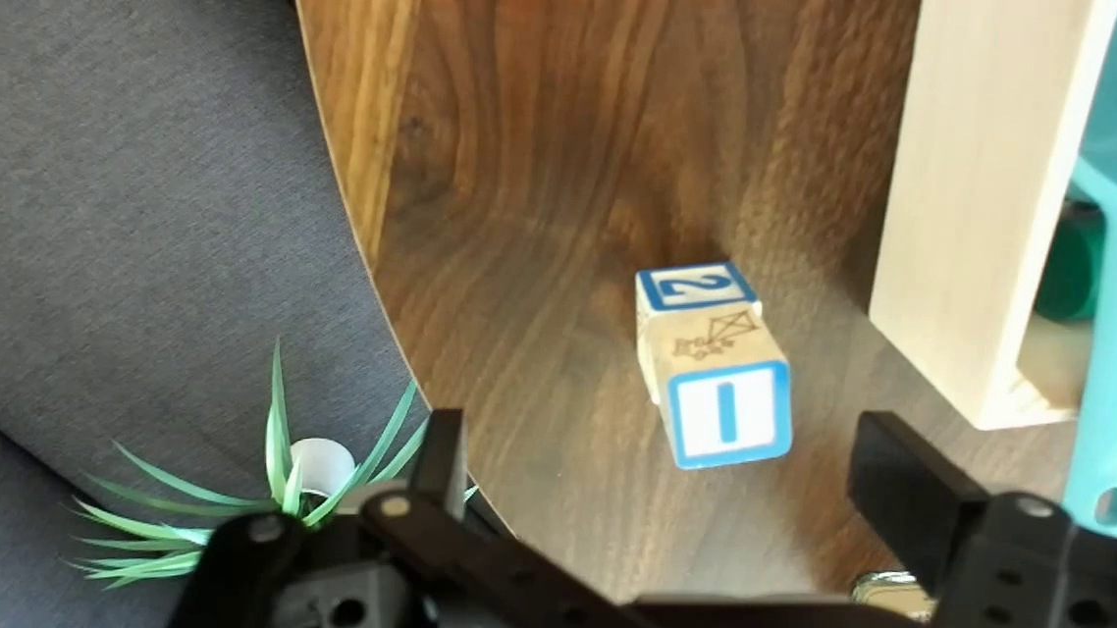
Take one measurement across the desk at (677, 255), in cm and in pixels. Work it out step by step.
Actual size ≈ 15.7 cm
Edge pixels: (406, 357), (889, 177)
Size in the image = √((889 − 406)² + (357 − 177)²) = 515 px
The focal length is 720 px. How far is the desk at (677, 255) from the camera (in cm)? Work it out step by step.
Distance = focal length × actual size / size in the image = 720 × 15.7 / 515 = 21.9 cm
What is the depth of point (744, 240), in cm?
22.0
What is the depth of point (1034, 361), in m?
0.188
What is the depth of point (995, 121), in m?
0.164
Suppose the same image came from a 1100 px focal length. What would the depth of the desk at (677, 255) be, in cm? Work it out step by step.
Distance = focal length × actual size / size in the image = 1100 × 15.7 / 515 = 33.5 cm
